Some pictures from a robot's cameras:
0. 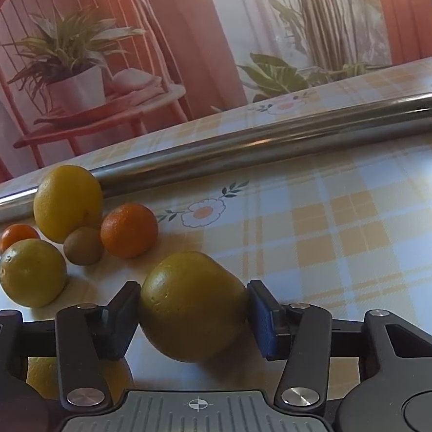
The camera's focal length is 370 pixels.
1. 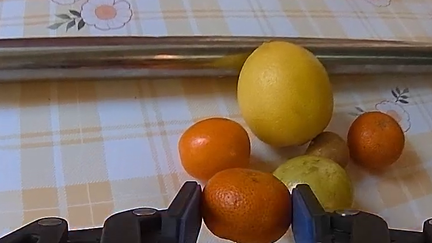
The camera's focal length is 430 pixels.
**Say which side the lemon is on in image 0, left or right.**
Left

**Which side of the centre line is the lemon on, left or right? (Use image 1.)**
Right

